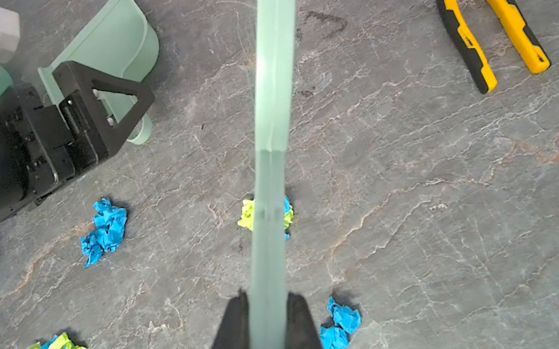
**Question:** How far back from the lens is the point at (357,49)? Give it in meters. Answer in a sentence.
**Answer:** From the lens, the point at (357,49) is about 0.338 metres away.

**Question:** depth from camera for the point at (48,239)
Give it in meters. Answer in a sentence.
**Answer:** In this image, the depth of the point at (48,239) is roughly 0.424 metres.

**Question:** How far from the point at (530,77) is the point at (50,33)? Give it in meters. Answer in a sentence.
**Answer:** The point at (50,33) and the point at (530,77) sit about 0.526 metres from each other.

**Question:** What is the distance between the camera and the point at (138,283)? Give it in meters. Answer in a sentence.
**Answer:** The picture puts the point at (138,283) at a depth of 0.383 metres.

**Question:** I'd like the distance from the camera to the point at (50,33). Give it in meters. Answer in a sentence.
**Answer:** The point at (50,33) has a depth from the camera of 0.460 metres.

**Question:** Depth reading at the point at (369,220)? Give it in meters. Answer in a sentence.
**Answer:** Along the camera's viewing axis, the point at (369,220) is 0.325 metres out.

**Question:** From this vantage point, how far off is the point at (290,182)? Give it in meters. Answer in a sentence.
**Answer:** The distance between the camera and the point at (290,182) comes out to 0.347 metres.

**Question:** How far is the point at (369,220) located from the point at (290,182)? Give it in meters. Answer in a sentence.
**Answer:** The distance of the point at (369,220) from the point at (290,182) is about 0.072 metres.

